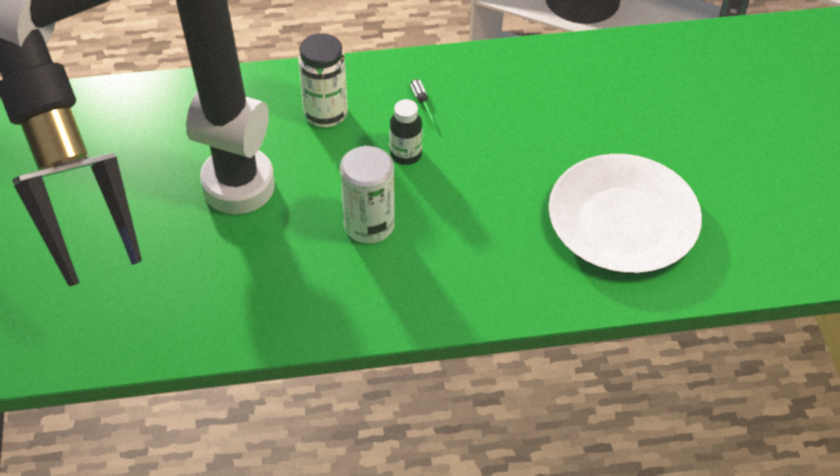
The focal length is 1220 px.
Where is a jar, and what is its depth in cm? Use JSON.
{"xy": [323, 79], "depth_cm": 162.5}
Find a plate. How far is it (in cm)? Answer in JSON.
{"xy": [625, 212], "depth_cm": 160.9}
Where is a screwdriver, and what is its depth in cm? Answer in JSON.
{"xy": [421, 96], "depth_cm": 172.3}
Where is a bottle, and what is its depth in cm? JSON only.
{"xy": [405, 133], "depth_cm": 161.3}
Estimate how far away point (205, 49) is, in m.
1.386
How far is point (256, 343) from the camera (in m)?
1.485
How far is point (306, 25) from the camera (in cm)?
300.3
